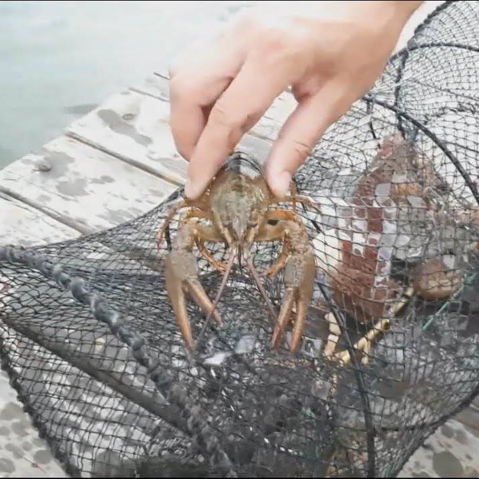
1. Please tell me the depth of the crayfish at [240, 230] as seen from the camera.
54.5 cm
